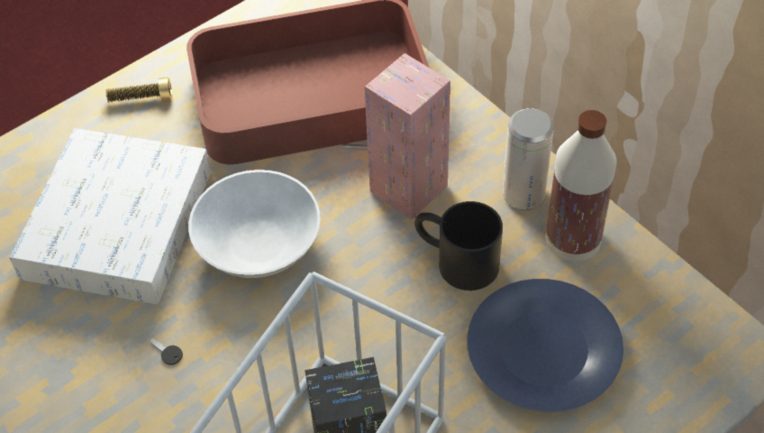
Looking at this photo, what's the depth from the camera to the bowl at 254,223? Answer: 1.53 meters
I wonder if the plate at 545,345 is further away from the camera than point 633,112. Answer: No
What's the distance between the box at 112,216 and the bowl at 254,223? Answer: 0.17 meters
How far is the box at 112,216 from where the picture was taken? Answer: 1.48 meters
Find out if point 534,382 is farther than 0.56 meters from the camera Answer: Yes
